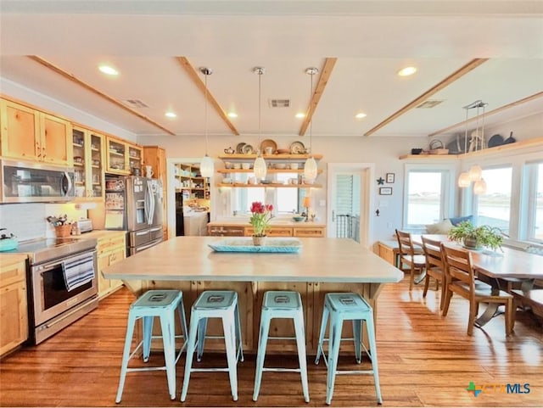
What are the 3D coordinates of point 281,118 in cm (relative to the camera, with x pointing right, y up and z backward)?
(15, 135, -418)

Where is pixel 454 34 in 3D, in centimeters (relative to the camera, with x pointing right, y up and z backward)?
(114, 106, -166)

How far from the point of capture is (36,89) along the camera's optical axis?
3096mm

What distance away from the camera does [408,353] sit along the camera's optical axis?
237 centimetres

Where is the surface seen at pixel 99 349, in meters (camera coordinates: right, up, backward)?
(-1.56, -1.32, -2.41)

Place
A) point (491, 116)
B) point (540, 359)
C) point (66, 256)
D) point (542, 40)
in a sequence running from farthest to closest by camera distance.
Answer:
point (491, 116) → point (66, 256) → point (540, 359) → point (542, 40)

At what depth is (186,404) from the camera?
1795 mm

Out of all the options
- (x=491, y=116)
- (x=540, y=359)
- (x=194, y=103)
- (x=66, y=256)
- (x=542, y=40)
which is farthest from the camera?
(x=491, y=116)

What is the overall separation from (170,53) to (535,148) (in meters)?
4.89

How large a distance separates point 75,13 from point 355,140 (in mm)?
4862

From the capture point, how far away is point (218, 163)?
543cm

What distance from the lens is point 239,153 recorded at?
523 cm

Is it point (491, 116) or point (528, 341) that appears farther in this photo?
point (491, 116)

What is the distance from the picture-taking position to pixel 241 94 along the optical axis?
10.4 ft

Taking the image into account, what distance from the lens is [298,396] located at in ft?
6.12

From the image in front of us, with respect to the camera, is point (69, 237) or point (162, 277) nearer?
point (162, 277)

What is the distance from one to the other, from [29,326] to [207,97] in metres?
2.94

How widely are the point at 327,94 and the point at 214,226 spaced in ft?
9.67

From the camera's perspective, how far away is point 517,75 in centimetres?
266

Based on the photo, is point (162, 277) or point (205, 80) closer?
point (162, 277)

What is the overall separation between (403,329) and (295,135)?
3.86 metres

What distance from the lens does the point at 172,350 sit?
1.80 m

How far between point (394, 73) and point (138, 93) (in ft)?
9.30
